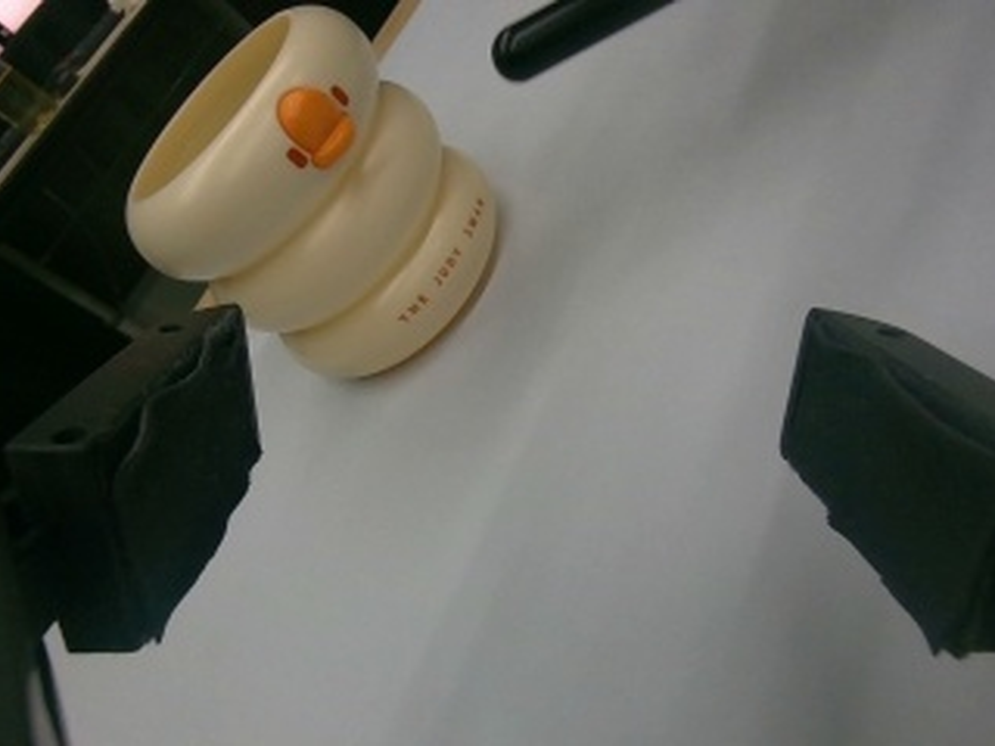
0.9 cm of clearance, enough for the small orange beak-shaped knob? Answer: No
